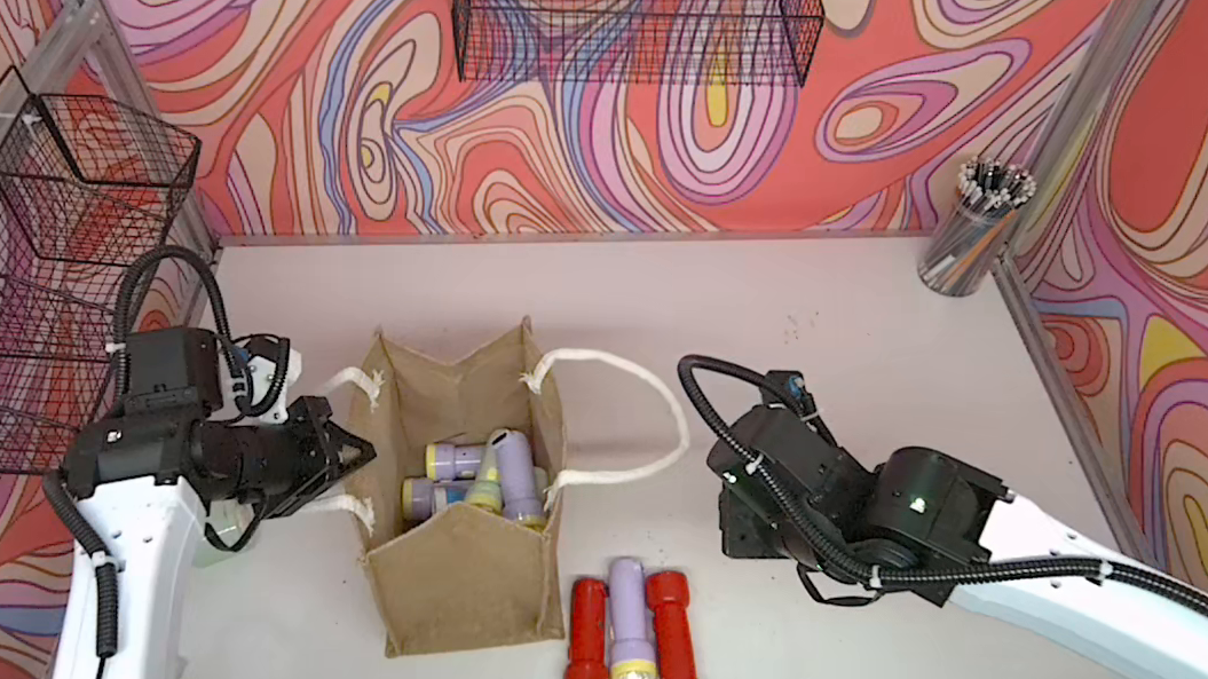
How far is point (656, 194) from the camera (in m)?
1.218
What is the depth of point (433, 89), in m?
1.077
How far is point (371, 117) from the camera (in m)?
1.110
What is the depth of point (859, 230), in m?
1.259
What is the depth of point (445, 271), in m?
1.315
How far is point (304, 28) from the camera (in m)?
1.010
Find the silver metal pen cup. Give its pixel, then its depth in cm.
(957, 259), 111.5 cm
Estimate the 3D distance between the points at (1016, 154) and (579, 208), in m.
0.611
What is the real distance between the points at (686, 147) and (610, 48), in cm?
18.8
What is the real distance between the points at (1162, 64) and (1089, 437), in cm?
45.6
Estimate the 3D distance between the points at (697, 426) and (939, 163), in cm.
81.3
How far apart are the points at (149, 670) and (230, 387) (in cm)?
29.1
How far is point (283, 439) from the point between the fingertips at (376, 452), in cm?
11.4
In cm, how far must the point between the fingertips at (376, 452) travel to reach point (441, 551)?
11.6
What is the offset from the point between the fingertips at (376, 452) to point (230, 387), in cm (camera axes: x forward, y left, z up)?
-7.1, 10.4, 6.5
